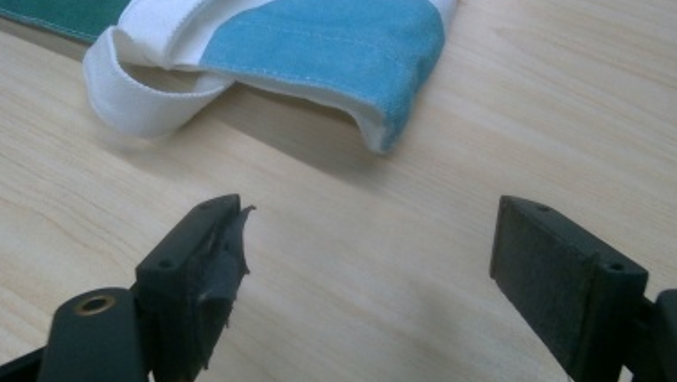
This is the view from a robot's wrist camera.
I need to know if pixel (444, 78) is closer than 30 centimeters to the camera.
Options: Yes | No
Yes
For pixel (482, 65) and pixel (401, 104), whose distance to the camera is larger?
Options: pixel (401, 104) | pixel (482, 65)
pixel (482, 65)
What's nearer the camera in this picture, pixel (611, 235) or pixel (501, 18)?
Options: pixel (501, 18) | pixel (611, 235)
pixel (611, 235)
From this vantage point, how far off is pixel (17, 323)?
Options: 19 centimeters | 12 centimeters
12 centimeters
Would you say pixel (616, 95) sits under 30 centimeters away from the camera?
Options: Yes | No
Yes
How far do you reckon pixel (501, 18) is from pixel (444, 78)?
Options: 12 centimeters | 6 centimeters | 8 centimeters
6 centimeters
